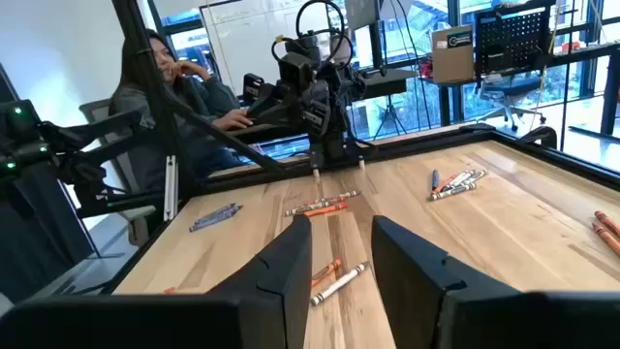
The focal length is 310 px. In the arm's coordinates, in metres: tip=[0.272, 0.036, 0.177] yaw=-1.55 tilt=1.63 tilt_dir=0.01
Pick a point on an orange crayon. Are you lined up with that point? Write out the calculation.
Orange crayon: pixel (334, 265)
Going straight down, the gripper lands: below the image
Gap right in the image ≈ -0.023 m
Gap up in the image ≈ 0.248 m
Image right, in the arm's axes = (cos(yaw), sin(yaw)) = (cos(-1.55), sin(-1.55)) = (0.021, -1.000)
Image up, in the arm's axes = (-sin(yaw), cos(yaw)) = (1.000, 0.021)
Move = gap right × image right + gap up × image up = -0.023 × (0.021, -1.000) + 0.248 × (1.000, 0.021) = (0.248, 0.028) m
New position = tip + move = (0.272, 0.036) + (0.248, 0.028) = (0.520, 0.064) m
Length of the move = √(0.248² + 0.028²) = 0.250 m
Lined up (within 0.02 m)? 0.250 ≥ 0.02, so no
